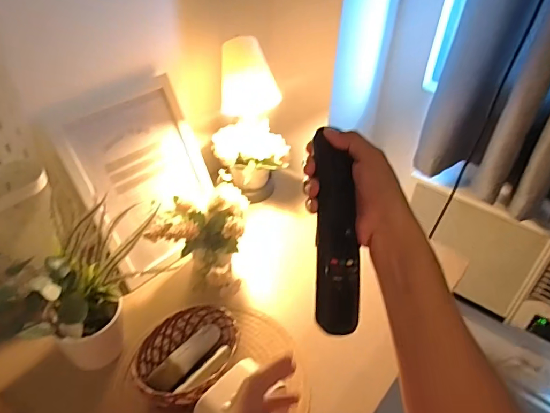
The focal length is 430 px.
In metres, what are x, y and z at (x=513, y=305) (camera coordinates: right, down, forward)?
(0.625, 0.260, 1.112)

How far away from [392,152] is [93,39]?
2.643 ft

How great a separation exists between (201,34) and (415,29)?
1.697ft

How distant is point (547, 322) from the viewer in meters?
1.075

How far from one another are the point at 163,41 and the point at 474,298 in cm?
101.4

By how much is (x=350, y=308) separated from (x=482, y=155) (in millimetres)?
727

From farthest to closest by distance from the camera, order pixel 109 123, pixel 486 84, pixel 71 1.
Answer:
pixel 486 84
pixel 109 123
pixel 71 1

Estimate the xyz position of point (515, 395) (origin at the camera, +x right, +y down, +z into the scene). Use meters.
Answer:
(0.712, 0.558, 1.259)

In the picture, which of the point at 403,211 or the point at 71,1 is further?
the point at 71,1

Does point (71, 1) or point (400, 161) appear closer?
point (71, 1)

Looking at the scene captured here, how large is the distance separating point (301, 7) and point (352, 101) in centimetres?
27.3

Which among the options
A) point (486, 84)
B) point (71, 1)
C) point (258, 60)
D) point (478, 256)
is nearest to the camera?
point (71, 1)

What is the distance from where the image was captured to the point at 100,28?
0.650 m

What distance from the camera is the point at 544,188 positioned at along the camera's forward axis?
91.1cm

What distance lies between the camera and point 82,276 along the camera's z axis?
61.8 centimetres

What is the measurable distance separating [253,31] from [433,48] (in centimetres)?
44.6

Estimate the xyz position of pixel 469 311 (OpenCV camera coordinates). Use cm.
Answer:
(54.5, 29.5, 119.2)

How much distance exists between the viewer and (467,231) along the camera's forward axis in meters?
1.098

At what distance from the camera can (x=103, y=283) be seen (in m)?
0.636

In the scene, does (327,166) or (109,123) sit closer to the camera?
(327,166)

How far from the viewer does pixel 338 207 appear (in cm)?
38.0

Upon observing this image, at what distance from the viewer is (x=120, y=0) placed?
2.159 ft

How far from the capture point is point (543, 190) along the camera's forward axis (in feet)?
3.003
